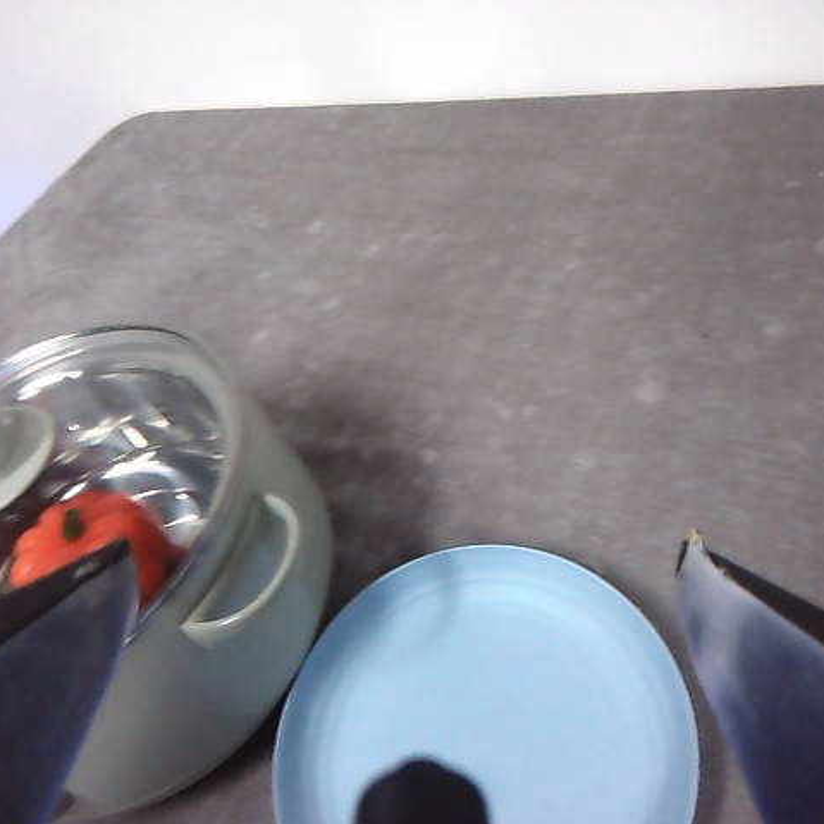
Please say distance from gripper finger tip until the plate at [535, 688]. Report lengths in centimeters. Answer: 29.0
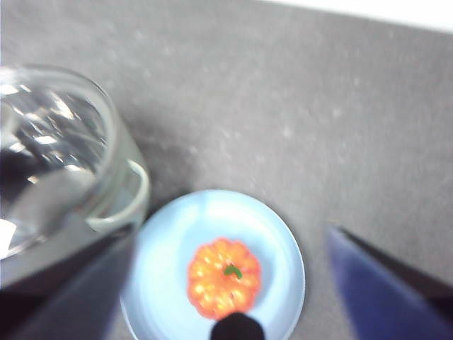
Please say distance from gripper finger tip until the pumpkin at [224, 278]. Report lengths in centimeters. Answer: 19.7
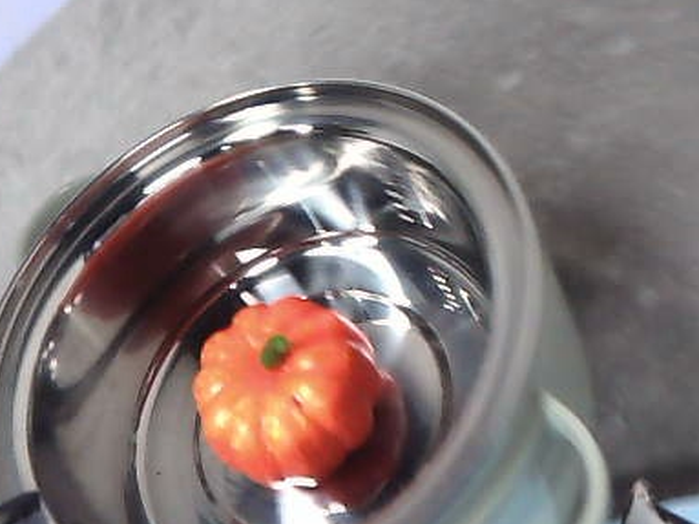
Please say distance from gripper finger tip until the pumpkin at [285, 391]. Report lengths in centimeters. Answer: 19.8
